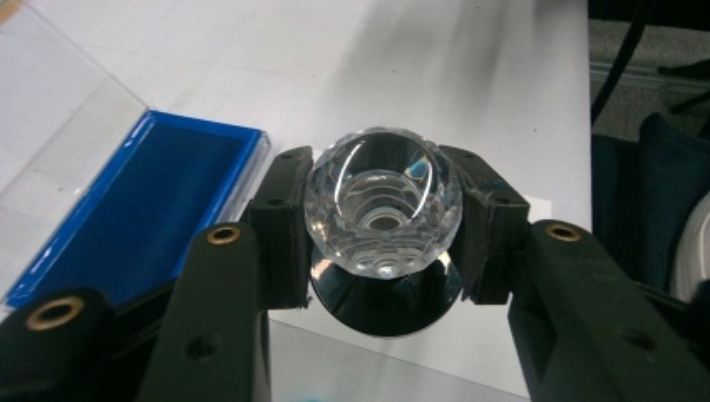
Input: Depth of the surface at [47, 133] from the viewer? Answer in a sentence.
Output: The camera is separated from the surface at [47, 133] by 259 millimetres.
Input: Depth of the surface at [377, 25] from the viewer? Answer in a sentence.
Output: The camera is separated from the surface at [377, 25] by 289 millimetres.
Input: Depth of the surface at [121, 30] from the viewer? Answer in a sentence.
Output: The camera is separated from the surface at [121, 30] by 314 millimetres.
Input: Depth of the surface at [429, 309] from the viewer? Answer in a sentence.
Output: The camera is separated from the surface at [429, 309] by 104 millimetres.
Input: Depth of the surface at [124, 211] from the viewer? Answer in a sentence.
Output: The camera is separated from the surface at [124, 211] by 202 millimetres.
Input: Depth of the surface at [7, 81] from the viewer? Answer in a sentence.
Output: The camera is separated from the surface at [7, 81] by 291 millimetres.
